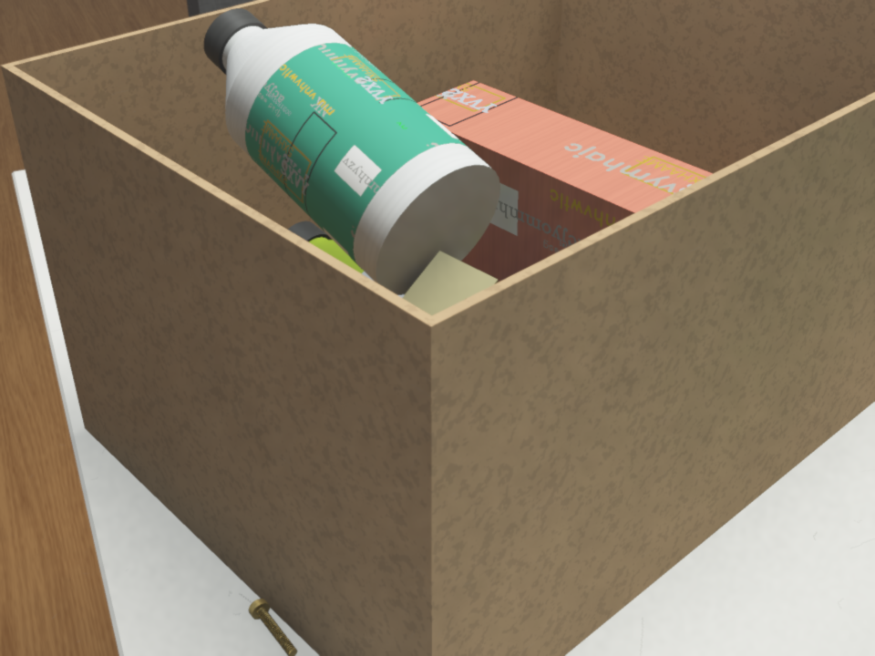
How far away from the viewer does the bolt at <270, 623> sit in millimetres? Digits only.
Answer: 507
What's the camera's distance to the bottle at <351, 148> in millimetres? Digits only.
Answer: 447
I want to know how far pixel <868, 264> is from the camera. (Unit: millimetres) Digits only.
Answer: 558
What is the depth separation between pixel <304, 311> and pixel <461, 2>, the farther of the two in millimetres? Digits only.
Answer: 311
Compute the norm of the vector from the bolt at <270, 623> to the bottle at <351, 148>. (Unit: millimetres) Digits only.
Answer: 224
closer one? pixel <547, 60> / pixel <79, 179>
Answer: pixel <79, 179>
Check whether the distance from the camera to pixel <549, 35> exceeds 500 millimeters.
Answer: yes
